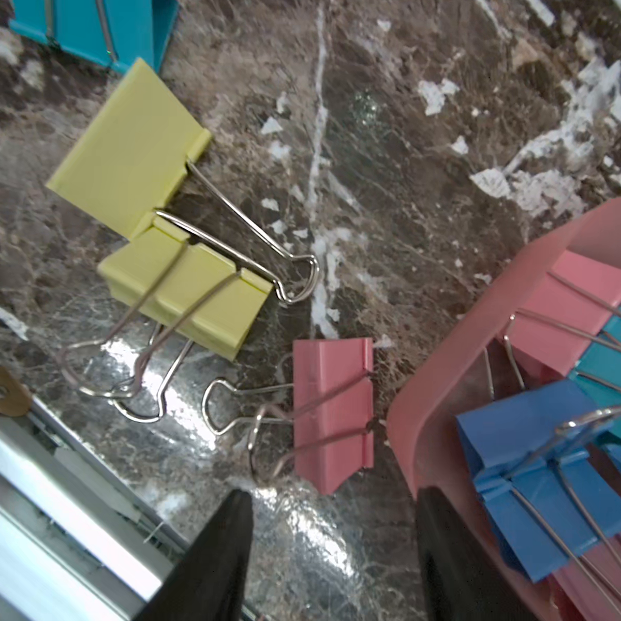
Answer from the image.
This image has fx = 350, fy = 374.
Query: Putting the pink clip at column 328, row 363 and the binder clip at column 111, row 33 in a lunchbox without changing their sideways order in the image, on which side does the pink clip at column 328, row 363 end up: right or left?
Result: right
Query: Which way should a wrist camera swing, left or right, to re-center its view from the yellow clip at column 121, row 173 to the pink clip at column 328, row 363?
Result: right
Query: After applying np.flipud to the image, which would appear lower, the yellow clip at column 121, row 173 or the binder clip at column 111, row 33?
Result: the binder clip
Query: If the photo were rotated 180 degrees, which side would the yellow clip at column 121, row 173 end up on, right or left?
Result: right
